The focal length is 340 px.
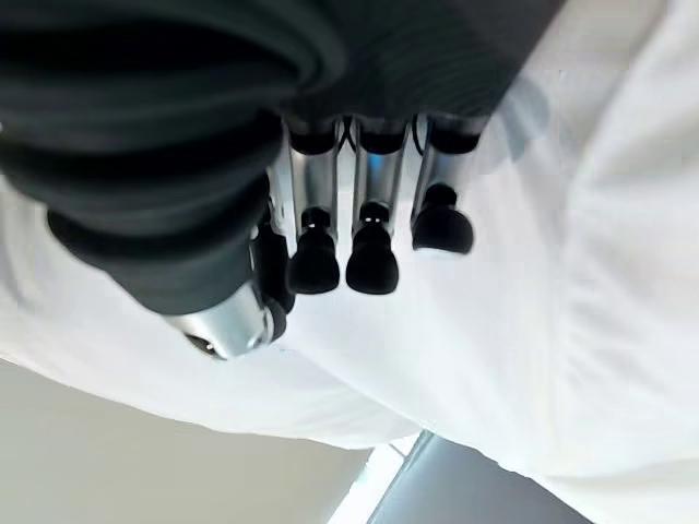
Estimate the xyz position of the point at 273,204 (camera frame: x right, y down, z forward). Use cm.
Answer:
(-2.4, -3.0, 13.8)

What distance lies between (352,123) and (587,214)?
0.110m

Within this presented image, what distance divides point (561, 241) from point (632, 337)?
2.70 inches

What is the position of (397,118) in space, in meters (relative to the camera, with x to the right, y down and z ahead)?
(0.015, -0.037, 0.080)

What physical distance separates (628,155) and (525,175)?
0.114 ft

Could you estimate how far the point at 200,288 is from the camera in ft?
0.259

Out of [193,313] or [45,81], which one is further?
[193,313]

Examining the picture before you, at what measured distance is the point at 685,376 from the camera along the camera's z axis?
177 mm

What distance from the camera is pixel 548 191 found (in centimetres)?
14.9

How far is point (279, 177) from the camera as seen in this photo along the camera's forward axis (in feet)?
0.451

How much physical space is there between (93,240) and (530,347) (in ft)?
0.745

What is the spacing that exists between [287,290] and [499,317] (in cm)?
13.9

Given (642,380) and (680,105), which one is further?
(642,380)

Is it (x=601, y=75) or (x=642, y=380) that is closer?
(x=601, y=75)

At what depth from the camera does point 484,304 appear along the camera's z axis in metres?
0.203

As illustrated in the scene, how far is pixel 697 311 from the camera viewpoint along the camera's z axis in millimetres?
156

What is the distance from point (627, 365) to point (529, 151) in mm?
136

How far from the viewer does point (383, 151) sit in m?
0.109

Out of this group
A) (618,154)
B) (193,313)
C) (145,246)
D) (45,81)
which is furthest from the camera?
(618,154)

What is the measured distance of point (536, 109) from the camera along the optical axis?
134 millimetres

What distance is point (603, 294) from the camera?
17.1cm

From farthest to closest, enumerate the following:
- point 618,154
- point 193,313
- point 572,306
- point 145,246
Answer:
point 572,306, point 618,154, point 193,313, point 145,246

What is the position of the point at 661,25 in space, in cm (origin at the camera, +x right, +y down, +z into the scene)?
(9.9, -7.7, 10.1)
